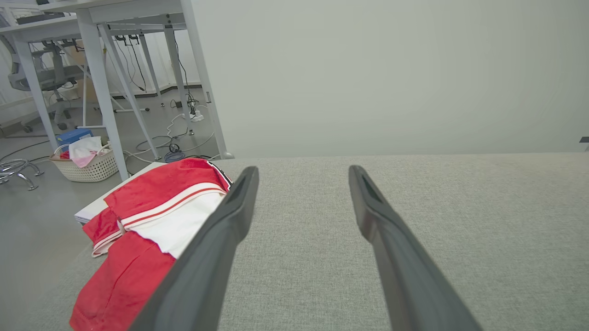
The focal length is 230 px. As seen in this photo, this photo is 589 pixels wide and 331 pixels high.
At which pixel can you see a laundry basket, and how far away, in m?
(92,174), 1.119 m

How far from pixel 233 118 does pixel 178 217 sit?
1.565ft

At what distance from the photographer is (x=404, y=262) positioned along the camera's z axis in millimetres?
62

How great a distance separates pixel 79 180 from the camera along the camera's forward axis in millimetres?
1160

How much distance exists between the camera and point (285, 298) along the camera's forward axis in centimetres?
22.9

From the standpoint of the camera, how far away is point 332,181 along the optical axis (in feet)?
1.28

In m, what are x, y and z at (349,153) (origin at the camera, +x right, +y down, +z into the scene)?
(0.187, -0.015, 0.741)

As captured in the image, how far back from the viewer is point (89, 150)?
1166 mm

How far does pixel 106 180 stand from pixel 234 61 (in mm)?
1080

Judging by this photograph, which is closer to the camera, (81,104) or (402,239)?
(402,239)

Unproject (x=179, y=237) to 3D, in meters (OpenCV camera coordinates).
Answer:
(-0.141, 0.099, 0.275)

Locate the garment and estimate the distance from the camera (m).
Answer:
(152, 220), 0.291 m

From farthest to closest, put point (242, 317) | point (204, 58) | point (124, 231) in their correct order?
point (204, 58) → point (124, 231) → point (242, 317)

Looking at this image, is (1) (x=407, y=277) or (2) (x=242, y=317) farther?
(2) (x=242, y=317)

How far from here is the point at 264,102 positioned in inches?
27.09

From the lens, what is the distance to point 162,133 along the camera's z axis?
5.691 ft

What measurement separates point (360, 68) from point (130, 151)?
1.55 m

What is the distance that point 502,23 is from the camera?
512 millimetres

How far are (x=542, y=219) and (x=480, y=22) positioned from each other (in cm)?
48.7
